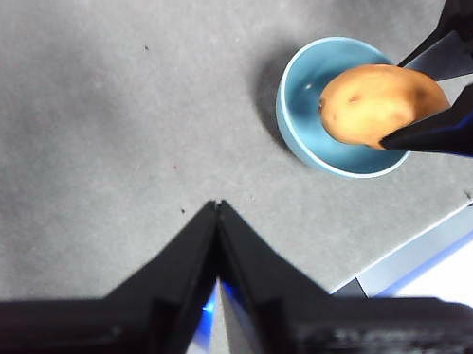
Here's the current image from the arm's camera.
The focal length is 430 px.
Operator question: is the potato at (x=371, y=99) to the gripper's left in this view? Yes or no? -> no
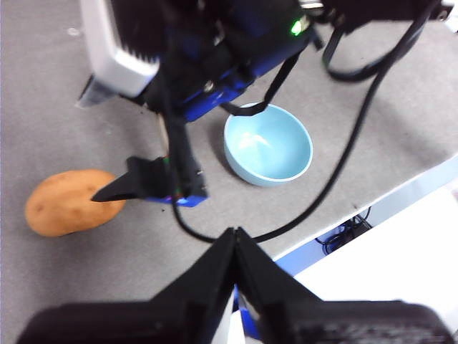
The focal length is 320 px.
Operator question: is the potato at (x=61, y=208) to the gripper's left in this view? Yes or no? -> yes
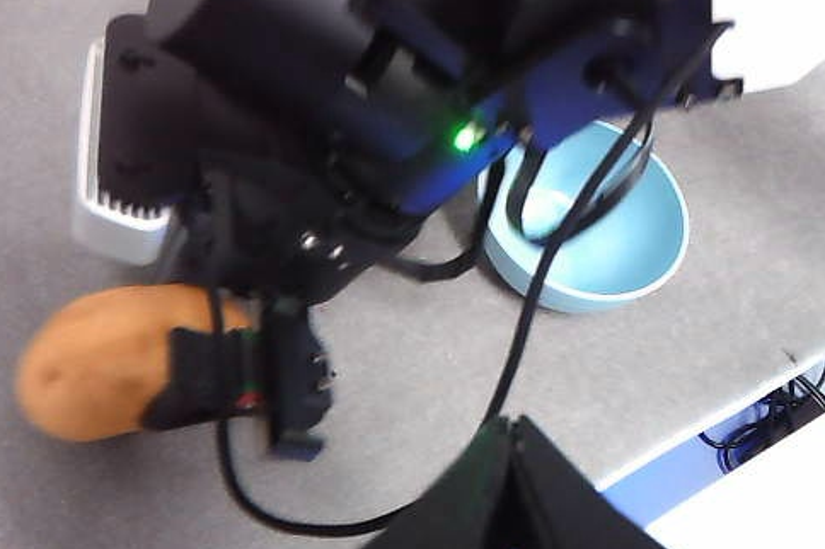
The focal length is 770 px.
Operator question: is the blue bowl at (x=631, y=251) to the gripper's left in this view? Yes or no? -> no
